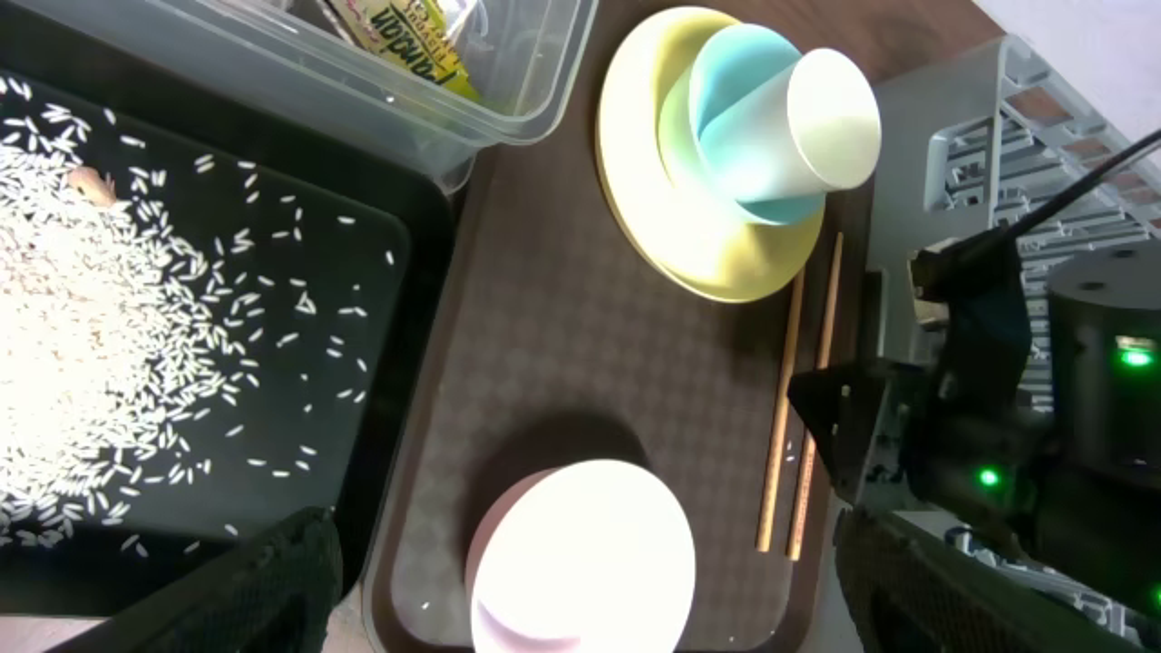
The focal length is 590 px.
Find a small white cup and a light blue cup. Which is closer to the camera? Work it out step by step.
Small white cup: at (791, 142), depth ≈ 29.7 cm
Light blue cup: at (748, 53), depth ≈ 35.5 cm
Depths: 29.7 < 35.5
Closer to the camera: small white cup
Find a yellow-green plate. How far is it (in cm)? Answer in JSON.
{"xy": [731, 260], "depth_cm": 38.5}
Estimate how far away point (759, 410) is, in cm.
39.5
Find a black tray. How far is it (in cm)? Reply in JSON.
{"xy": [82, 579], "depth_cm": 21.6}
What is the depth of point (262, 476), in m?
0.251
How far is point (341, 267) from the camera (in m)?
0.271
